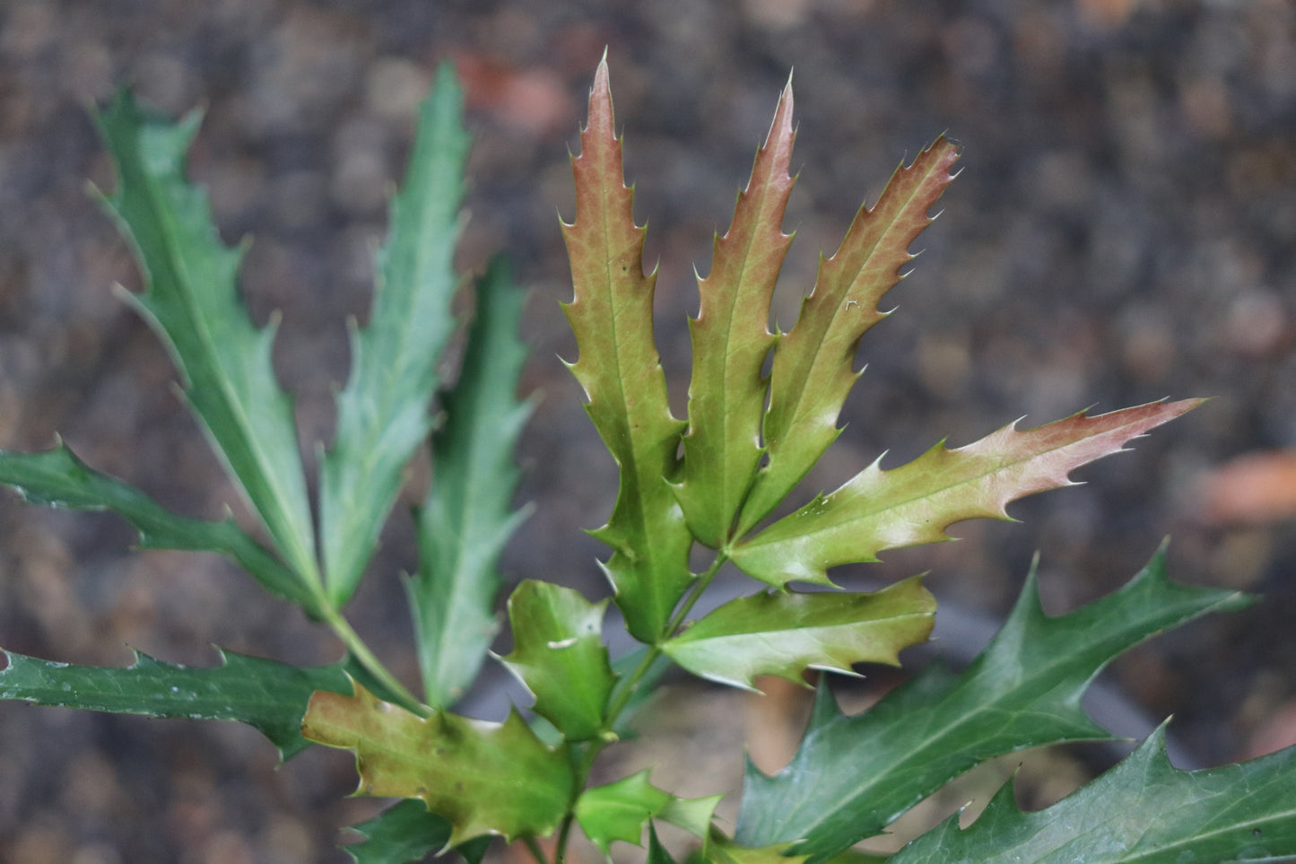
The green leaflet located at (625, 380) sits 21 centimeters from the camera.
The estimate for the length of the green leaflet located at (625, 380) is 8 centimeters.
Lengthwise, the dark green leaf located at (398, 344) comes in at around 10 centimeters.
The segment joining the dark green leaf located at (398, 344) and the green leaflet located at (625, 380) has a length of 8 centimeters.
